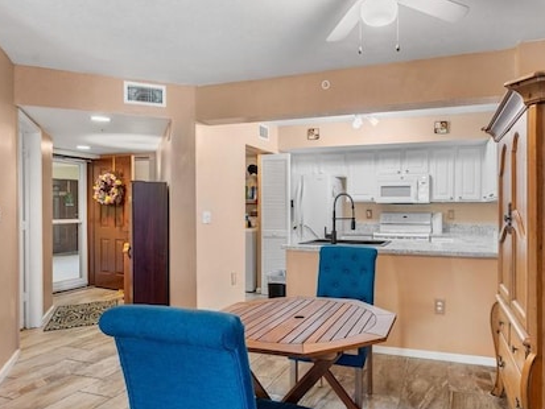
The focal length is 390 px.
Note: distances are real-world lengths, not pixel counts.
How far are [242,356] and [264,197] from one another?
4.71 meters

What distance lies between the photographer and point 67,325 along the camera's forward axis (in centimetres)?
461

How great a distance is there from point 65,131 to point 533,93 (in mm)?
4862

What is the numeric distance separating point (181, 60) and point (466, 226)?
419 cm

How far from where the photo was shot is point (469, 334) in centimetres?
307

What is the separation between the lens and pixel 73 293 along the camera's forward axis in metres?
6.26

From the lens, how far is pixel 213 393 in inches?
44.1

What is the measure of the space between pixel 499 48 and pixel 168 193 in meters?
3.31

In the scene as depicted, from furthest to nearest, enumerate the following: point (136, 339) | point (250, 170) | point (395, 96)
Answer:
point (250, 170), point (395, 96), point (136, 339)

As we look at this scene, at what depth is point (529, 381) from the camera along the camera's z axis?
142 cm

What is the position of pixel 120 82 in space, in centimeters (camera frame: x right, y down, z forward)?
(-140, -115, 391)

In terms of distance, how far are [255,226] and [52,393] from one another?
3.68 m

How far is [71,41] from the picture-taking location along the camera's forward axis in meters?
3.09

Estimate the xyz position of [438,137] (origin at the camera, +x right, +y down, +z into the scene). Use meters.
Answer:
(2.12, -0.85, 4.70)

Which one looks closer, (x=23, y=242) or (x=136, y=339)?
(x=136, y=339)

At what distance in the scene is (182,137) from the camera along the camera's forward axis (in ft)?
13.3

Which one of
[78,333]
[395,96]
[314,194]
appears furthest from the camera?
[314,194]

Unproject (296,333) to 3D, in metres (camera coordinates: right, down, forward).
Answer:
(0.11, 0.59, 1.75)

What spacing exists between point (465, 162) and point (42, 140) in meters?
5.18

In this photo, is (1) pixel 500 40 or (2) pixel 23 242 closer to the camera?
(1) pixel 500 40

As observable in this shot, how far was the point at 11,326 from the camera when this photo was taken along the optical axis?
11.4 ft

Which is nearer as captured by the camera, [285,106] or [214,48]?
[214,48]

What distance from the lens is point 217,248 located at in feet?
14.0
